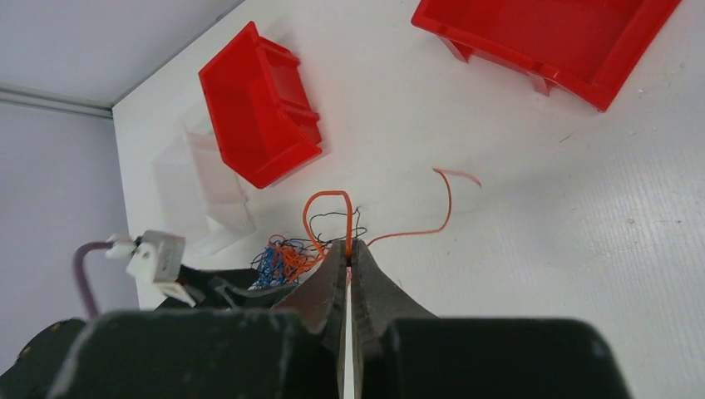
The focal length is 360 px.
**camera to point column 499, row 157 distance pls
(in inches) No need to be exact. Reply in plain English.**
The camera sees point column 499, row 157 at a depth of 14 inches.

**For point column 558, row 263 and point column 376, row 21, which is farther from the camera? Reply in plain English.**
Out of point column 558, row 263 and point column 376, row 21, the one further from the camera is point column 376, row 21.

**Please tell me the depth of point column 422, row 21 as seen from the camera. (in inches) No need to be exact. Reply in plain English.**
Point column 422, row 21 sits 13 inches from the camera.

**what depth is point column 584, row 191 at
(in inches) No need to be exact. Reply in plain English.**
Point column 584, row 191 has a depth from the camera of 13 inches.

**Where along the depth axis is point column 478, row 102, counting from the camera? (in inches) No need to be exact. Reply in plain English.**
The camera's distance to point column 478, row 102 comes out to 15 inches.

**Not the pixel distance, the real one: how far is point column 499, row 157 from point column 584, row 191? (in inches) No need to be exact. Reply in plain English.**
Point column 499, row 157 and point column 584, row 191 sit about 3 inches from each other.

